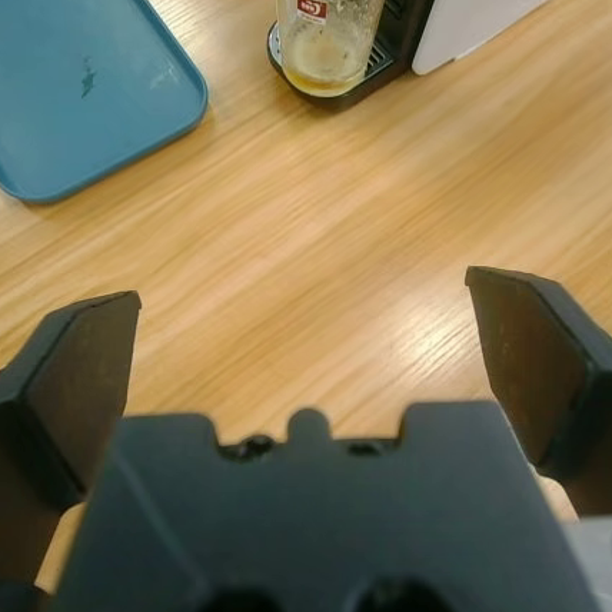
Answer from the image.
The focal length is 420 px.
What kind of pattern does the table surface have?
The table has a light wood-grain pattern of fine streaks.

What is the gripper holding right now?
The gripper isn't holding anything; its jaws are open and empty.

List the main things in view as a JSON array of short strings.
["blue tray", "clear glass with a red and white label", "black stand under the glass", "white object", "wooden table", "dark gripper"]

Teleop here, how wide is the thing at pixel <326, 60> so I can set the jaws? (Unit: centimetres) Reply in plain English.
5.7 centimeters or so.

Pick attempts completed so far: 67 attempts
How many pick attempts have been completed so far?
So far, 67 pick attempts have been completed.

